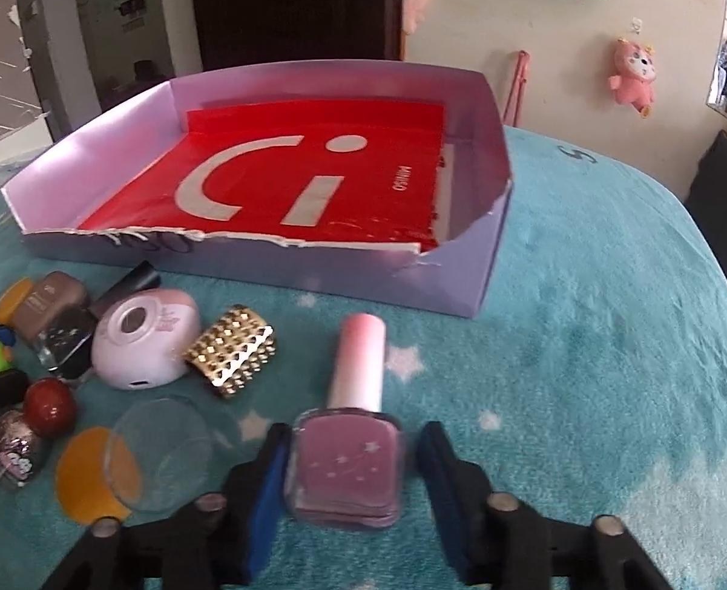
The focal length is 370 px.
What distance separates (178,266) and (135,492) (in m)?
0.112

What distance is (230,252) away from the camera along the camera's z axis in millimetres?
148

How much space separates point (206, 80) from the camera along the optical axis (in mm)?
301

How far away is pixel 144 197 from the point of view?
0.247 metres

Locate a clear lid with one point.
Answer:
(160, 455)

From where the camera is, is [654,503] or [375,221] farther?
[375,221]

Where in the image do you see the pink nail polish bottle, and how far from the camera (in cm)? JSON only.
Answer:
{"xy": [351, 458], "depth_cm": 9.8}

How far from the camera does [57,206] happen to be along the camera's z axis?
214 mm

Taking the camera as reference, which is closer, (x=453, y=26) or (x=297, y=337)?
(x=297, y=337)

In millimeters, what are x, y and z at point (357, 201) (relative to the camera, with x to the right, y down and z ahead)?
(-3, -57, 221)

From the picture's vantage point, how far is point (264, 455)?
9.2cm

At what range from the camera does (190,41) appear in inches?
43.28

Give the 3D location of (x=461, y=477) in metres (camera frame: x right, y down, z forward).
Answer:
(0.026, 0.046, 0.084)

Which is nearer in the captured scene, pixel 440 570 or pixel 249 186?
pixel 440 570

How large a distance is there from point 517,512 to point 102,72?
17.668 ft

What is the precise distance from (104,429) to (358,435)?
0.092 meters

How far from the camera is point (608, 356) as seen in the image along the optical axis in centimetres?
14.2

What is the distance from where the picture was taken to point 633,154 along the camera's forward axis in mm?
962

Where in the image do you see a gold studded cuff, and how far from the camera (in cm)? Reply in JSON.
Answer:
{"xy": [233, 358], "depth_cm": 12.1}

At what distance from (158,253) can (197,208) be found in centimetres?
7.5
